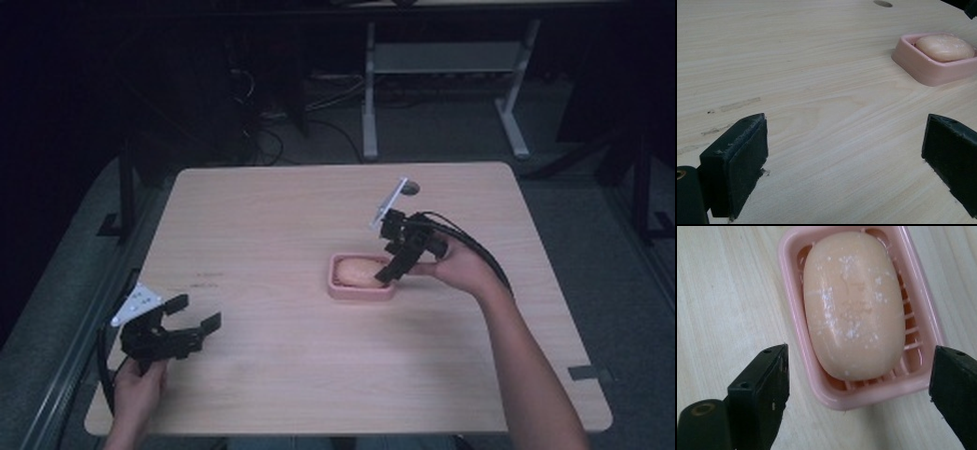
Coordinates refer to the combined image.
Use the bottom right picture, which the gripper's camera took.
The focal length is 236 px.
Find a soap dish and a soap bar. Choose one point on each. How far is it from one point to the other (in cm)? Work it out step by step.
Soap dish: pixel (793, 278), depth ≈ 14.8 cm
Soap bar: pixel (853, 304), depth ≈ 13.3 cm
Difference across the image ≈ 4.2 cm
Depth difference = 14.8 − 13.3 = 1.5 cm
Total distance = √(difference across the image² + depth difference²) = √(4.2² + 1.5²) = 4.5 cm
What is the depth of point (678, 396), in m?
0.176
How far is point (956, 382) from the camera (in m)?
0.075
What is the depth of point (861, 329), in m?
0.131
